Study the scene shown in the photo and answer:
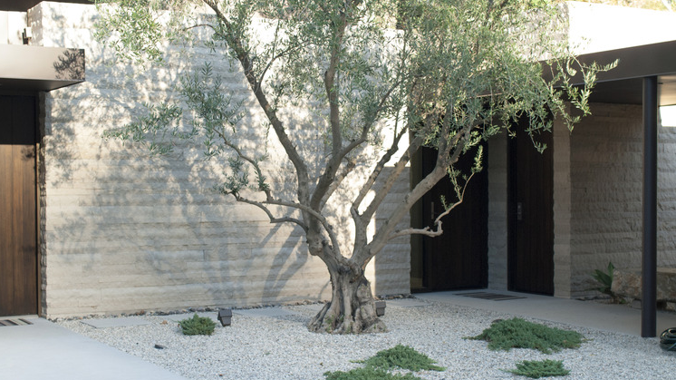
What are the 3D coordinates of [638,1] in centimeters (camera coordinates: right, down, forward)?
(1028, -645, 2747)

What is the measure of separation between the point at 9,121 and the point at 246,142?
2.59 meters

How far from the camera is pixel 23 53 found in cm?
730

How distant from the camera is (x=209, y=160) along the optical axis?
30.4 ft

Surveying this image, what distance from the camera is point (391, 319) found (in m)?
8.60

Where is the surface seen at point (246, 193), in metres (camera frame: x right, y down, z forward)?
(-1.07, 0.04, 9.49)

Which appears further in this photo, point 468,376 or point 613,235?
point 613,235

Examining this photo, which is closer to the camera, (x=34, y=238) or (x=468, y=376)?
(x=468, y=376)

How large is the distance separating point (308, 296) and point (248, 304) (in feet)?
2.65

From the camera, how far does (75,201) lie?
8.61 meters

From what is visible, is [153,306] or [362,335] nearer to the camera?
[362,335]

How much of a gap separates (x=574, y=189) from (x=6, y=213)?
6.91m

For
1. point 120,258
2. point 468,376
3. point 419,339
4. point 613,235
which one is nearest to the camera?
point 468,376

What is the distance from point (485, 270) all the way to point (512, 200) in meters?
1.08

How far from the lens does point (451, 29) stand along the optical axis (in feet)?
23.7

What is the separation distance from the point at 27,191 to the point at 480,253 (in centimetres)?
617

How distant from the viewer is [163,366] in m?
6.20

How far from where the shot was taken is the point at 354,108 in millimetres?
7630

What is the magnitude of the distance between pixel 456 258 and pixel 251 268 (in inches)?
127

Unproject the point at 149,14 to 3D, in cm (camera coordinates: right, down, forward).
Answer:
(-161, -150, 685)

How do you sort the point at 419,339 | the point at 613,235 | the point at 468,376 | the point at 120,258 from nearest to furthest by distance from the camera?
the point at 468,376 → the point at 419,339 → the point at 120,258 → the point at 613,235

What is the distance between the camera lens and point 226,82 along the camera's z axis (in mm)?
9416

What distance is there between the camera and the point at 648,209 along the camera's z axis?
23.6 feet
